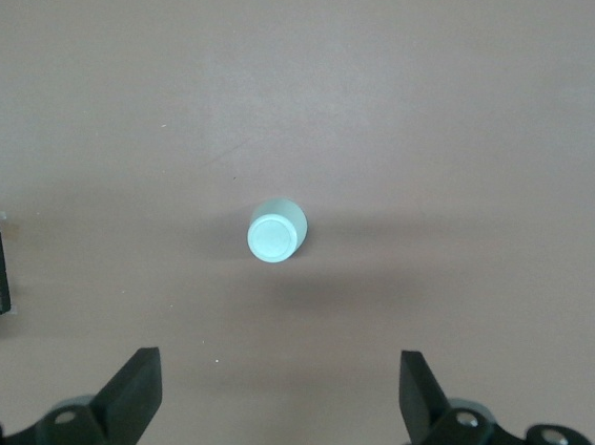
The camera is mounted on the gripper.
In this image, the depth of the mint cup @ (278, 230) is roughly 45.9cm.
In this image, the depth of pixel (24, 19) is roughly 51.3cm.
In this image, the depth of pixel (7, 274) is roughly 56.9cm.
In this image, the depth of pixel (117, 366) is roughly 58.6cm.
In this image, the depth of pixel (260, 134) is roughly 52.5cm.
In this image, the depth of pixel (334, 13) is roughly 49.7cm.
